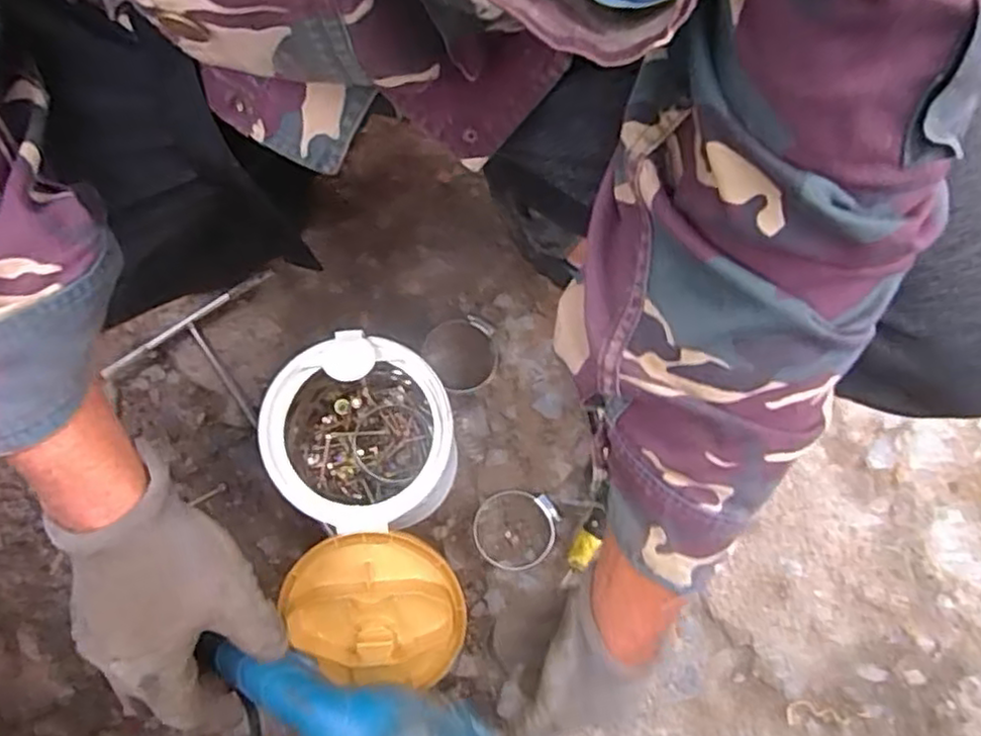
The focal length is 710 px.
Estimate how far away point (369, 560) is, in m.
0.482
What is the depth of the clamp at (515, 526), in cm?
62.5
